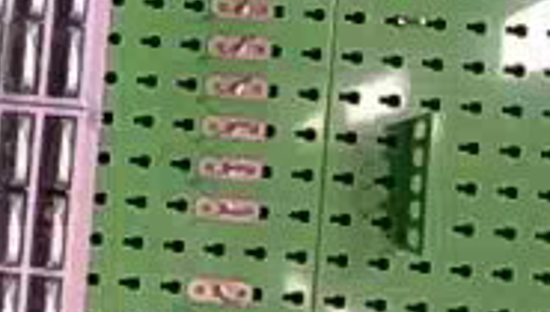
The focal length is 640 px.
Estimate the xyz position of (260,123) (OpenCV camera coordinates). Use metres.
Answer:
(-0.022, -0.040, 0.801)

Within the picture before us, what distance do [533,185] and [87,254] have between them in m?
0.542

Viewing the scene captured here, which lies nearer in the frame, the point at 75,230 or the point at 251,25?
the point at 75,230

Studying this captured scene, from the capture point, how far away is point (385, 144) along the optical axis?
2.703 feet

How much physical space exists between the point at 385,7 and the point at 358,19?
0.034 meters

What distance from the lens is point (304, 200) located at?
80.5 cm

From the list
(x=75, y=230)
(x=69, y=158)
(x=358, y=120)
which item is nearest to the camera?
(x=69, y=158)

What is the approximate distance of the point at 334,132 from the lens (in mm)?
815

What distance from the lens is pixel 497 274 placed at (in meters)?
0.847

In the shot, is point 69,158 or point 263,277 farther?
point 263,277

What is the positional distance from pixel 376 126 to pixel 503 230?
0.197 metres

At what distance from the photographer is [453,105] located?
842 mm

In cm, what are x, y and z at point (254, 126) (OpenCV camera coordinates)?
(-2.9, -3.7, 80.0)

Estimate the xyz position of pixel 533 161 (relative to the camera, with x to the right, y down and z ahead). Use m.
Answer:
(0.302, 0.007, 0.851)

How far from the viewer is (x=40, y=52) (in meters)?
0.609

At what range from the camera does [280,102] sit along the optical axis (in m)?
0.806

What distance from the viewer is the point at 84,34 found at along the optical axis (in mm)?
620

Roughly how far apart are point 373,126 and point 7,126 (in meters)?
0.438

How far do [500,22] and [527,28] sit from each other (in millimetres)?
33

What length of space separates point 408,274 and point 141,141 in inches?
14.14

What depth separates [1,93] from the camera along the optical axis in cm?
60.1

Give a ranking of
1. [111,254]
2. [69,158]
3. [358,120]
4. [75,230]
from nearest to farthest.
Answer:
[69,158]
[75,230]
[111,254]
[358,120]

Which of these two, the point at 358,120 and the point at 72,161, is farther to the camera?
the point at 358,120
